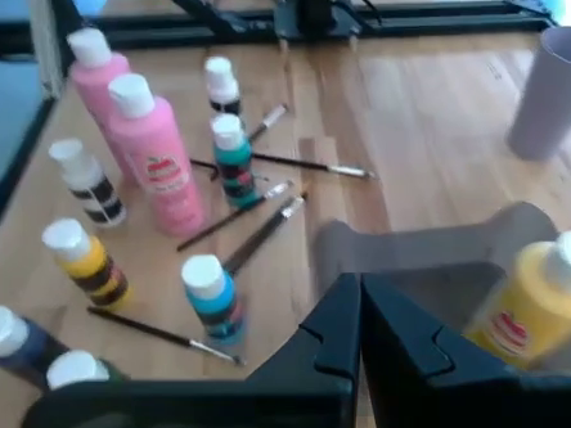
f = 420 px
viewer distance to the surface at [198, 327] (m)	0.37
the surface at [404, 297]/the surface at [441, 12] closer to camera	surface at [404, 297]
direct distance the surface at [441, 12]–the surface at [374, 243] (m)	0.51
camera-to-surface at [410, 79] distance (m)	0.58
